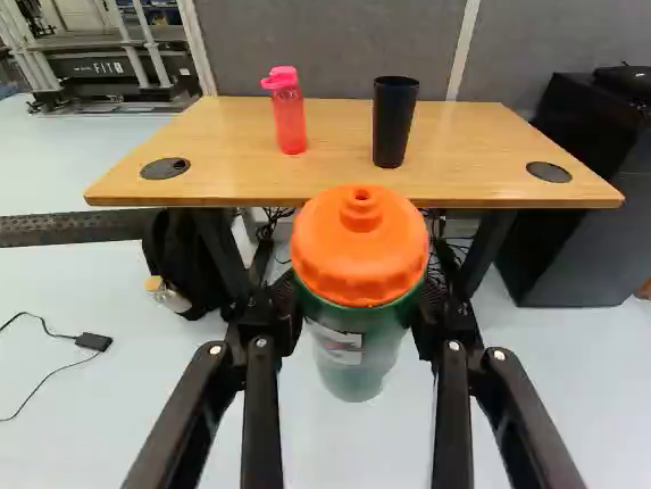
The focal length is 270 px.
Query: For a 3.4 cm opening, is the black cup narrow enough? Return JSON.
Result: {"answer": false}
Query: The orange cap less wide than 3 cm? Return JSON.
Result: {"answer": false}
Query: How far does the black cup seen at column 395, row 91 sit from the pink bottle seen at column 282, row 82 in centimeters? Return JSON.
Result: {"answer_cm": 22.0}
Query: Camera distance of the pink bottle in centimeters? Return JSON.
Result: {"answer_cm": 52.2}
